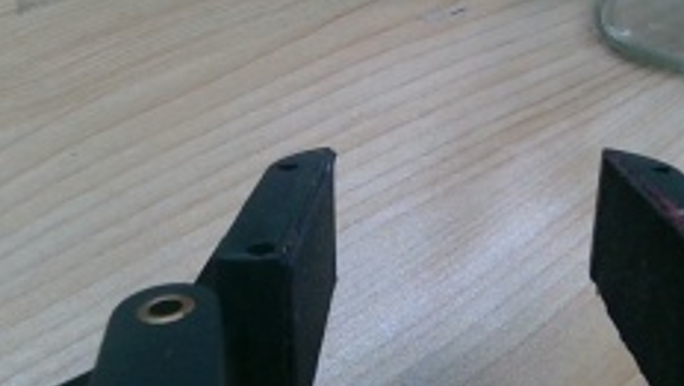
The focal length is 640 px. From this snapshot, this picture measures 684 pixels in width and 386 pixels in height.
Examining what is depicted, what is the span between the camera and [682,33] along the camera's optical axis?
0.181 metres

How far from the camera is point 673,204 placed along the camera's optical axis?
8.0 cm

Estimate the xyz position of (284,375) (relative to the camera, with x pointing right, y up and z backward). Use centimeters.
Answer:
(-0.6, -2.1, -7.5)

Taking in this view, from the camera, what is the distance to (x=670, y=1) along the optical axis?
0.177 m

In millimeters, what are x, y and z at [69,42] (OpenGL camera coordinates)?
(-79, 44, -195)

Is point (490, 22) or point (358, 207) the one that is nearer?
point (358, 207)

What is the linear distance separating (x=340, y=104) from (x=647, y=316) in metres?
0.113

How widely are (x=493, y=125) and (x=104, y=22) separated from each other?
4.82 inches

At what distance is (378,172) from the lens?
0.163 metres

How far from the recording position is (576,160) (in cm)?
16.7

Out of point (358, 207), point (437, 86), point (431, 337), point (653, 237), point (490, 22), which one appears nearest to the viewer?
point (653, 237)

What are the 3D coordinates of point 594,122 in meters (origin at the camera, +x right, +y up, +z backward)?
(0.072, 0.020, -0.177)

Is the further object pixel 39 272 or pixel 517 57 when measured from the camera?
pixel 517 57

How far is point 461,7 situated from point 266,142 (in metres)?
0.089

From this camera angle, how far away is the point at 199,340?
0.207ft

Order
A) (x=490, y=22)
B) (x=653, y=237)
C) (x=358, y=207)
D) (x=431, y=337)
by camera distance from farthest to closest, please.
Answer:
(x=490, y=22) > (x=358, y=207) > (x=431, y=337) > (x=653, y=237)

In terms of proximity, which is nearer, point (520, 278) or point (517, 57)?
point (520, 278)

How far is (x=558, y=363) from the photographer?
0.130 metres

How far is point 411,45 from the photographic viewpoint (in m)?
0.198

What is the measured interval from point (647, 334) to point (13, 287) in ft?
0.405

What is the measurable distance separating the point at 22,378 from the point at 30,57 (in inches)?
3.94

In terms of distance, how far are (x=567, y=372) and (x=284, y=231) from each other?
8.1 centimetres

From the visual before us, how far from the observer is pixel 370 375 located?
0.421 feet
